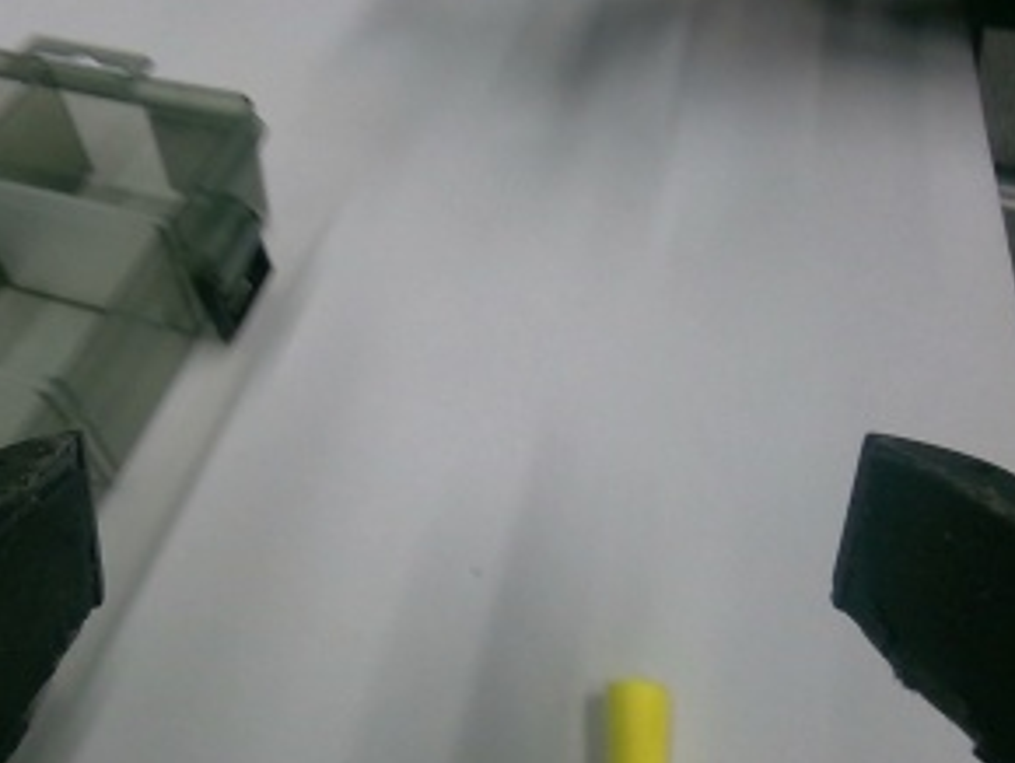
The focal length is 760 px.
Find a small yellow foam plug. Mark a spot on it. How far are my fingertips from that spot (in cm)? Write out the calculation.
Where the fingertips would meet: at (463, 460), depth: about 11.4 cm
Small yellow foam plug: at (638, 701), depth: about 14.7 cm
Ahead = object depth - fingertip depth = 14.7 - 11.4 = 3.3 cm
Right of the fingertips: about 3.7 cm
Down from the fingertips: about 4.9 cm
Distance = sqrt(ahead^2 + right^2 + down^2) = sqrt(3.3^2 + 3.7^2 + 4.9^2) = 7.0 cm
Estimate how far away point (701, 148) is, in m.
0.254
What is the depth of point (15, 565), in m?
0.071
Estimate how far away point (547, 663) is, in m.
0.164
